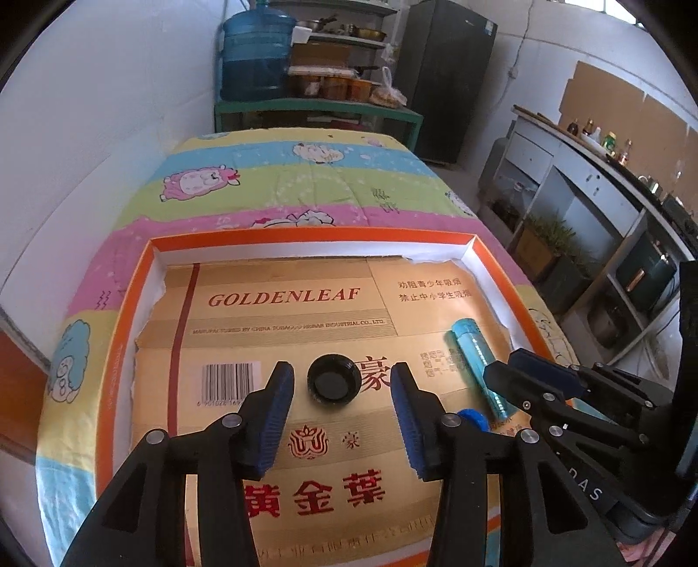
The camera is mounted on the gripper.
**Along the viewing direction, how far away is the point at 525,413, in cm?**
Estimated at 15.9 cm.

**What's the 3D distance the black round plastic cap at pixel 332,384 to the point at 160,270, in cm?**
That's roughly 16.9 cm.

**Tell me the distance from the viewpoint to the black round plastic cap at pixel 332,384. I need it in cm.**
It's about 14.6 cm away.

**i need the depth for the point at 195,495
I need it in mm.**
Maybe 99 mm.

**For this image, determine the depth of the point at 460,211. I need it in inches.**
Roughly 13.8 in.

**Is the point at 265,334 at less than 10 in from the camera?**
yes

